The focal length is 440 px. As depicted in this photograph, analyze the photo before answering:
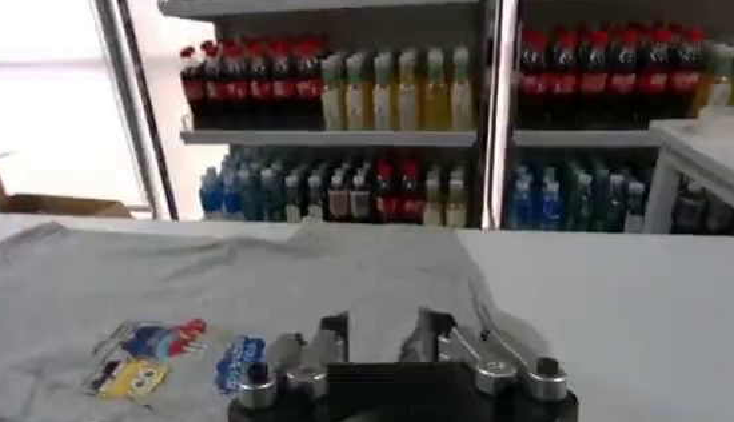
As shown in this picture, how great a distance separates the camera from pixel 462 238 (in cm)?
49.5

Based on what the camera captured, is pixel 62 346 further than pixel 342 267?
No

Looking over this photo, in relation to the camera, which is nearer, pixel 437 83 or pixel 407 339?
pixel 407 339

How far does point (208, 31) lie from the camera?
1879mm

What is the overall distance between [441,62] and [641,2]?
64.3 cm

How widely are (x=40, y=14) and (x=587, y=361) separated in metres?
2.563

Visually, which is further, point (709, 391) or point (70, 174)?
point (70, 174)

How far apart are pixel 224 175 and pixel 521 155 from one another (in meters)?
0.939

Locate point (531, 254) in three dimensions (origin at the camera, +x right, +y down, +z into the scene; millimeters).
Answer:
(172, 45, 454)

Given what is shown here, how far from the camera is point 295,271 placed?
0.446 m

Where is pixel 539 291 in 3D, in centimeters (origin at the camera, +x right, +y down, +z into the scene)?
(15.6, 7.3, 39.2)

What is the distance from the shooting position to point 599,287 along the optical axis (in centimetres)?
39.2

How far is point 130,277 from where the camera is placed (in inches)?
17.84

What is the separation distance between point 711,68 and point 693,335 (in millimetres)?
1028

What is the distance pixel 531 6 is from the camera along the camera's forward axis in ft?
4.310

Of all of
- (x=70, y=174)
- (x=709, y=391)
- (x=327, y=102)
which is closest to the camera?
(x=709, y=391)

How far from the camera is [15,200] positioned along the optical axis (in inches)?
93.50

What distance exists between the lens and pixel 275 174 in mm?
1390

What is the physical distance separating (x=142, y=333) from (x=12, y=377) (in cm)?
8.9

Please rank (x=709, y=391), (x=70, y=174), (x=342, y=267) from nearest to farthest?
(x=709, y=391) → (x=342, y=267) → (x=70, y=174)

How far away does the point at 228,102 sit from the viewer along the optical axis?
1328 millimetres

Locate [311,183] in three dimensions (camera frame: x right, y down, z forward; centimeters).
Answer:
(-16.7, -8.2, 135.7)

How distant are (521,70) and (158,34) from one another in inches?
61.83
